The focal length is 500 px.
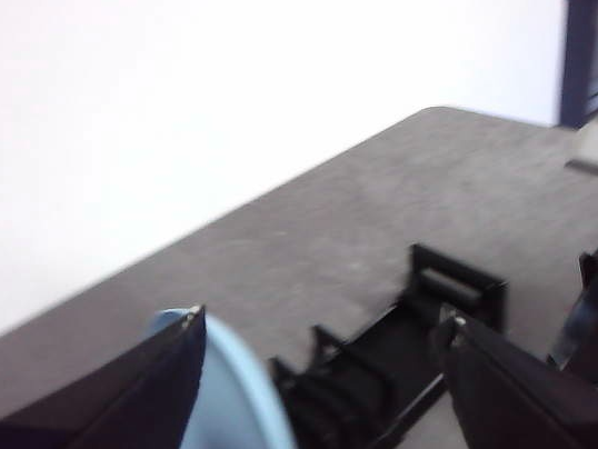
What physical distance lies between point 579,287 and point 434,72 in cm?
68.1

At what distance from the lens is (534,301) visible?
588 mm

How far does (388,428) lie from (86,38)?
1.930 feet

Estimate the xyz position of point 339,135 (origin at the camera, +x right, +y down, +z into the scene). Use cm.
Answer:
(8.1, -17.9, 100.1)

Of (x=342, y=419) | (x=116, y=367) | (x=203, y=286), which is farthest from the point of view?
(x=203, y=286)

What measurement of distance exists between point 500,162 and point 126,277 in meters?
0.650

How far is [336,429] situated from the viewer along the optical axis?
42.4 cm

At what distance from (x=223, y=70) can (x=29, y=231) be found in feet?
1.190

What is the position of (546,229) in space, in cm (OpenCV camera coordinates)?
(34.9, 0.7, 70.0)

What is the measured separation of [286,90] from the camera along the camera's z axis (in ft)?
2.906

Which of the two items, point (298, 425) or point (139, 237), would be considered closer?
point (298, 425)

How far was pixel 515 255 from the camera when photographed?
26.15 inches

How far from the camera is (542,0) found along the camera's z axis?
1.343 metres

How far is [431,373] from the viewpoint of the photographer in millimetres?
508

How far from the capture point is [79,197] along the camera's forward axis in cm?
72.1

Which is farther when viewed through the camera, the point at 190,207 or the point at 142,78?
the point at 190,207

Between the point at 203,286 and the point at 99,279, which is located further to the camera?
the point at 99,279

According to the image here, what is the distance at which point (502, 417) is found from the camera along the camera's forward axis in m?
0.095

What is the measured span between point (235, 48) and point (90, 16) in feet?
0.710

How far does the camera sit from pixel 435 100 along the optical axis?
116.2cm

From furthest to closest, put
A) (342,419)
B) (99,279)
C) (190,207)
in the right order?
(190,207) → (99,279) → (342,419)

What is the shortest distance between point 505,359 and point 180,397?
2.68 inches

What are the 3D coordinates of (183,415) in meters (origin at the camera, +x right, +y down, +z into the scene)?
(-0.025, 0.042, 0.114)
